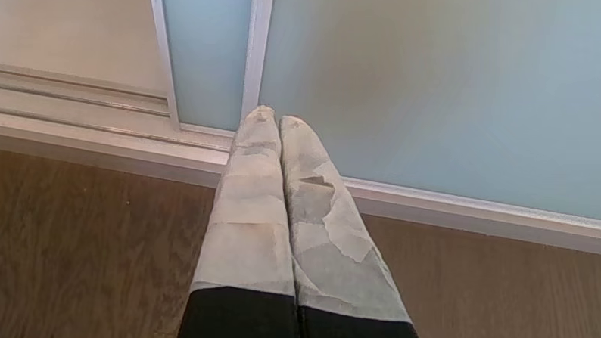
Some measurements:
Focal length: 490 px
distance camera the point at [108, 120]
(in m)
Answer:
0.684 m
distance camera the point at [91, 127]
(in m)
Answer:
0.676 m
distance camera the point at [545, 283]
(in m)
Answer:
0.765 m
distance camera the point at [243, 17]
(in m)
Answer:
0.469 m
